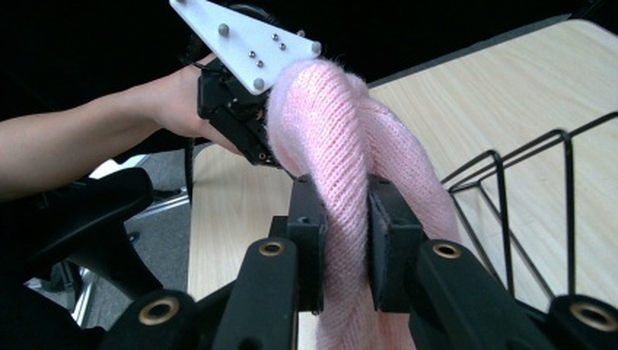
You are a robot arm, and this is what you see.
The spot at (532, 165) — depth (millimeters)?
328
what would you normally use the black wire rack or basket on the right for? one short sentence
it's normally used for holding or organizing things.
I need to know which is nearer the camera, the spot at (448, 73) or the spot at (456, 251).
spot at (456, 251)
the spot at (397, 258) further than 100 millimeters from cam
no
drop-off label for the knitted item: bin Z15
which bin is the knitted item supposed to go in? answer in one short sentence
it should go in bin Z15.
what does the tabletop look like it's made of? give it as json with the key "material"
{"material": "wood or wood-look laminate"}
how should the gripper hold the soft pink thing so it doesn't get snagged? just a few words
gently, without tugging the fibers
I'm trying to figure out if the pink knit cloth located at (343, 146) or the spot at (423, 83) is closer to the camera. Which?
pink knit cloth located at (343, 146)
